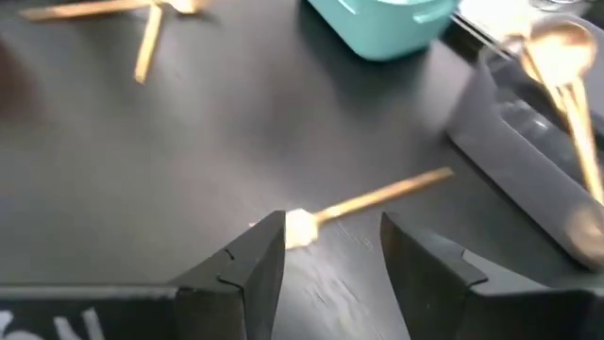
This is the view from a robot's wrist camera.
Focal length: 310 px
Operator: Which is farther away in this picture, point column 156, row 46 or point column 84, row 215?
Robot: point column 156, row 46
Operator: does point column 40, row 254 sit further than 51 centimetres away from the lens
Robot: no
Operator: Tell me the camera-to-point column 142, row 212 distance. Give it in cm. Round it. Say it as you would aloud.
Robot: twenty-four centimetres
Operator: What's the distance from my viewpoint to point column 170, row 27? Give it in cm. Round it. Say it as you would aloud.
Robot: thirty-five centimetres
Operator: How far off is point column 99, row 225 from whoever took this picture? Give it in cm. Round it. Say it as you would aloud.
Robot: twenty-three centimetres
